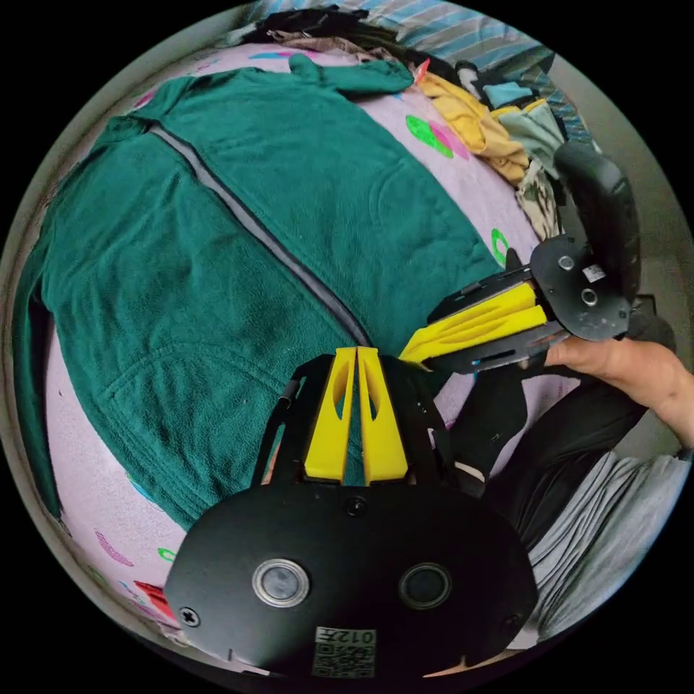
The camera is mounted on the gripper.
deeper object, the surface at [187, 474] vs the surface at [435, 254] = The surface at [435, 254]
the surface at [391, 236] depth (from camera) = 214 millimetres
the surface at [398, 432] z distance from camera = 75 millimetres
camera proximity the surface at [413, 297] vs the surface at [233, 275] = The surface at [233, 275]
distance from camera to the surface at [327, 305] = 190 millimetres
